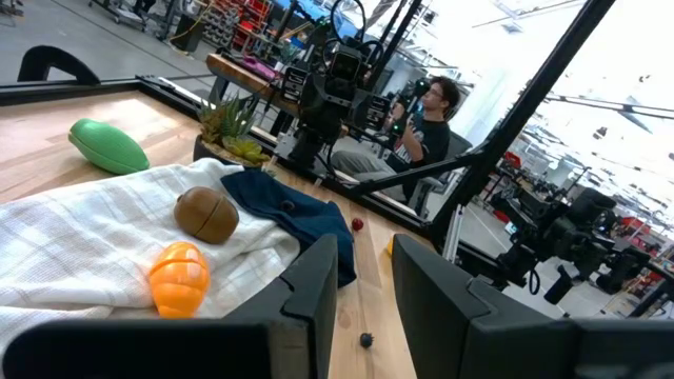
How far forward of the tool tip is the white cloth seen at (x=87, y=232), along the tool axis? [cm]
roughly 14.8 cm

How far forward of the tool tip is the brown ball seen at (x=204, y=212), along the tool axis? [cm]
roughly 22.9 cm

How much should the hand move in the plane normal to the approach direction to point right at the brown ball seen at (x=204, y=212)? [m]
0.151 m left and 0.085 m down

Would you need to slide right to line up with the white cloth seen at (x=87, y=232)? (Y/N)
N

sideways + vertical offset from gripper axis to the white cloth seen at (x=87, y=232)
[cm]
21.3 cm left and 6.8 cm down

